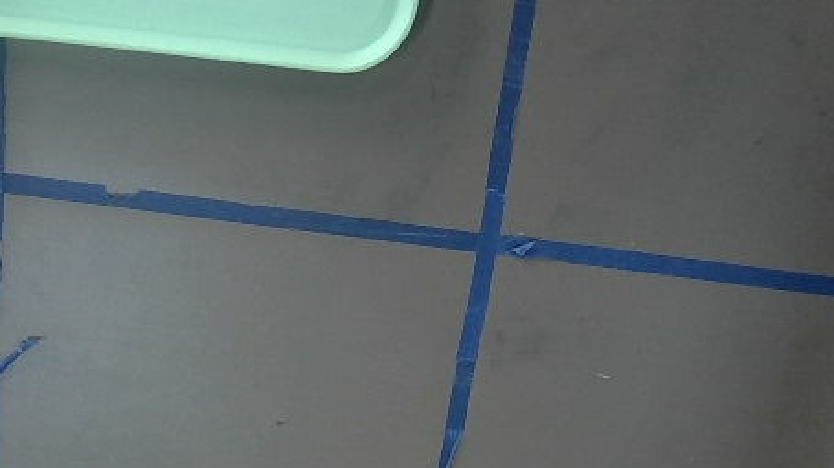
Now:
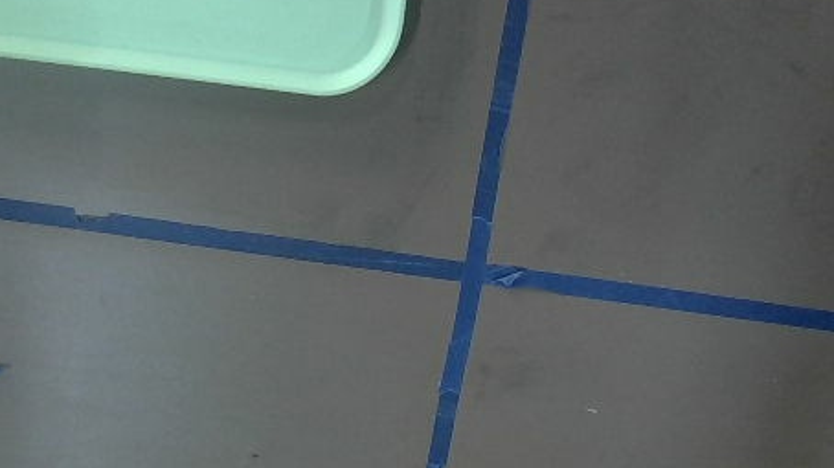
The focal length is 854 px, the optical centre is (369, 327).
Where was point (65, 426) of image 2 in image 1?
[97, 397]
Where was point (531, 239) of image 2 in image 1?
[543, 210]
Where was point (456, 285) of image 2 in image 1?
[471, 256]
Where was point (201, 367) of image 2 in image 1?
[226, 338]
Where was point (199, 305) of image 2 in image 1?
[224, 278]
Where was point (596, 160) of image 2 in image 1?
[604, 133]
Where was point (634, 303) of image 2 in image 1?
[644, 272]
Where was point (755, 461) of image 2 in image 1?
[764, 425]
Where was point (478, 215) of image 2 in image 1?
[492, 188]
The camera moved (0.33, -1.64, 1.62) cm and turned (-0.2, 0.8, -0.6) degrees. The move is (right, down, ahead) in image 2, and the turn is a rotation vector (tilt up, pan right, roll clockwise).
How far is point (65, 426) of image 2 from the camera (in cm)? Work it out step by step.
In image 1: (97, 397)
Lens distortion: small
With the camera's turn undone = (97, 397) rotated by (0.2, -0.8, 0.6) degrees = (83, 391)
Disparity in y = 391 - 426 = -35 px
Pixels from centre = 391 - 327 = 64 px
Depth = (focal length · move down - pixels from centre · move ahead) / disparity = (854 · (-1.64) - 64 · 1.62) / (-35) = (-1400.56 - 103.68) / (-35) = -1504.24 / (-35) = 43.0 cm
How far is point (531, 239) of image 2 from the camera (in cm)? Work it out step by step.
In image 1: (543, 210)
Lens distortion: small
With the camera's turn undone = (543, 210) rotated by (0.2, -0.8, 0.6) degrees = (532, 209)
Disparity in y = 209 - 239 = -30 px
Pixels from centre = 209 - 327 = -118 px
Depth = (focal length · move down - pixels from centre · move ahead) / disparity = (854 · (-1.64) - (-118) · 1.62) / (-30) = (-1400.56 - (-191.16)) / (-30) = -1209.4 / (-30) = 40.3 cm
